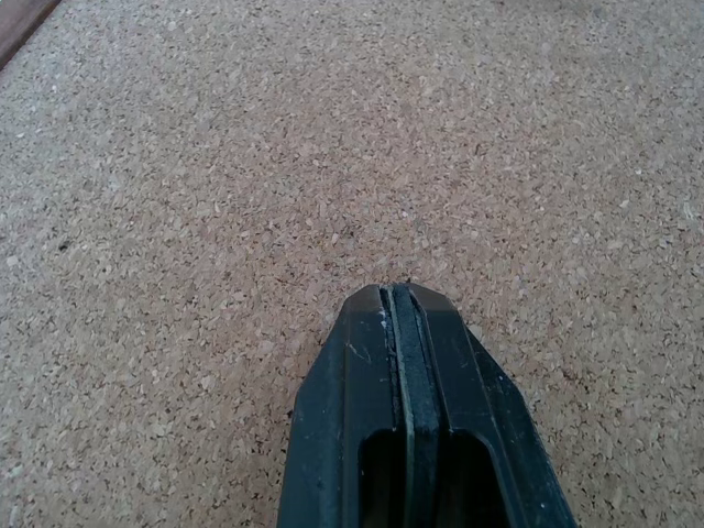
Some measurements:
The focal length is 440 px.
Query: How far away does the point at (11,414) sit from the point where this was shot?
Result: Roughly 3.9 in.
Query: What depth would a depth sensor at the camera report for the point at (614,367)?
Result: Depth: 3.9 in.
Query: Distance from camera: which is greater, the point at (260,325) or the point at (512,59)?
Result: The point at (512,59).
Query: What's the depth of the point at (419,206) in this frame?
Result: Maybe 4.7 in.
